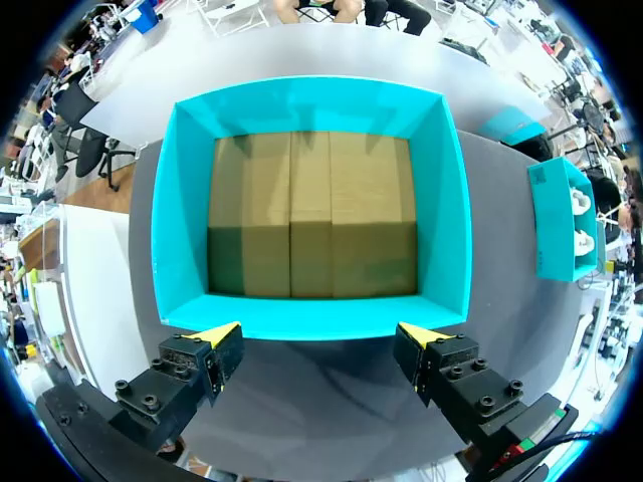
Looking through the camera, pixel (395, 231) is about 0.332 m away.
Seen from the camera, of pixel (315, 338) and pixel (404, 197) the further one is pixel (404, 197).
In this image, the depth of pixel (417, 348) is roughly 0.076 m.
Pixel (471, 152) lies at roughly 0.339 m from the camera.
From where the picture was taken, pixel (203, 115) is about 0.248 m away.
